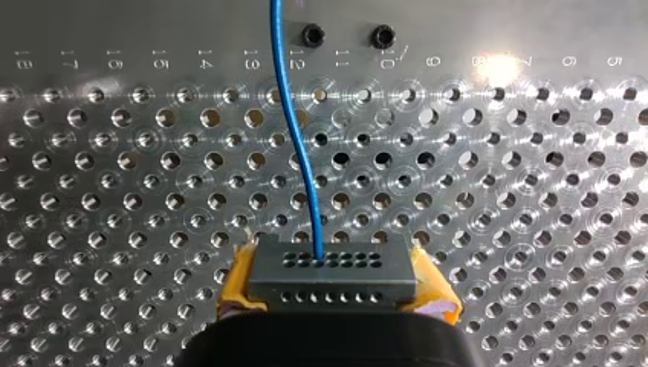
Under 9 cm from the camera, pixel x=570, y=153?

nope

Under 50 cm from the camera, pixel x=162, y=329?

yep

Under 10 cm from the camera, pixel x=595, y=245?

nope

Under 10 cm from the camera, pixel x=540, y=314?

nope

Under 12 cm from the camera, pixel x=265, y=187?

nope

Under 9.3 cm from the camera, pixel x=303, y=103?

nope

